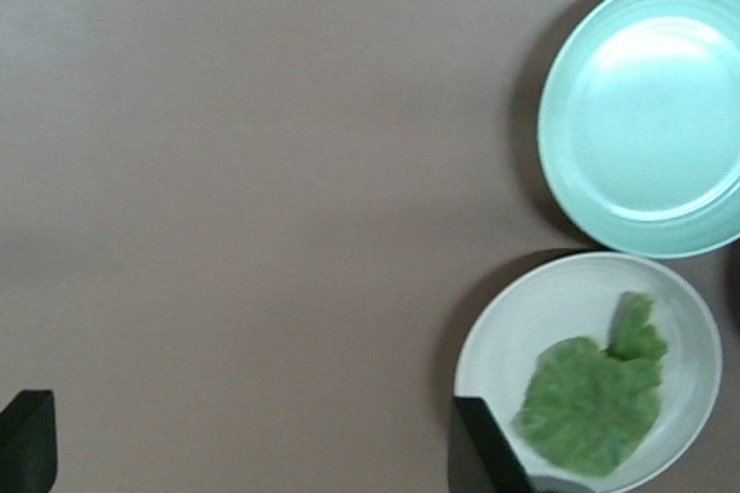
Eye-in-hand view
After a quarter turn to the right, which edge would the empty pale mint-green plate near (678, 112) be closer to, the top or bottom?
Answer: bottom
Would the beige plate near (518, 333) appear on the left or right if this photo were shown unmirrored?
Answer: right
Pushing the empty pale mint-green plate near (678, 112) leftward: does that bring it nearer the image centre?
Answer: yes
